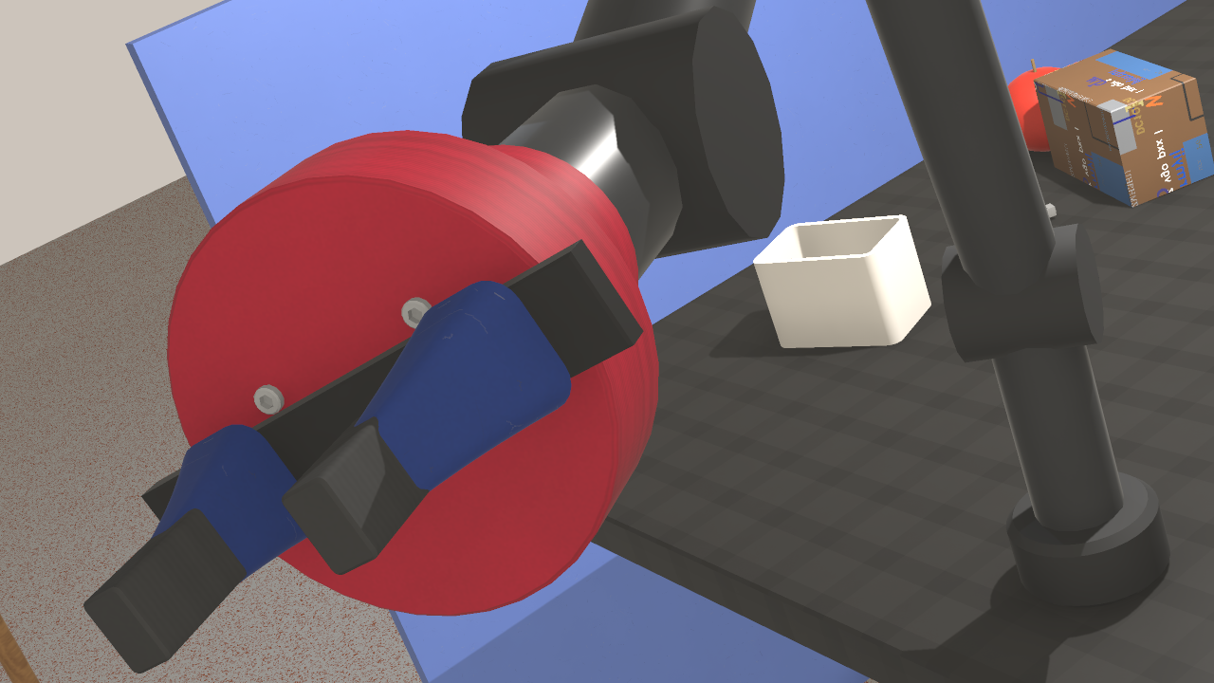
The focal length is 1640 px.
Q1. What distance separates the bin located at (843, 285) from the camera? [m]
A1. approx. 1.059 metres

Q2. Give me the range from the camera to pixel (806, 251). [m]
A2. approx. 1.133 metres

Q3. how far away is the box located at (1125, 126) from the camera in this shot
[m]
A3. approx. 1.105 metres

Q4. Range to pixel (220, 149)? [m]
A4. approx. 1.316 metres

Q5. How much distance separates the camera from pixel (752, 180)? [m]
A5. approx. 0.372 metres

Q6. Which object has the greater depth, pixel (1001, 477) or pixel (279, 538)?
A6. pixel (1001, 477)

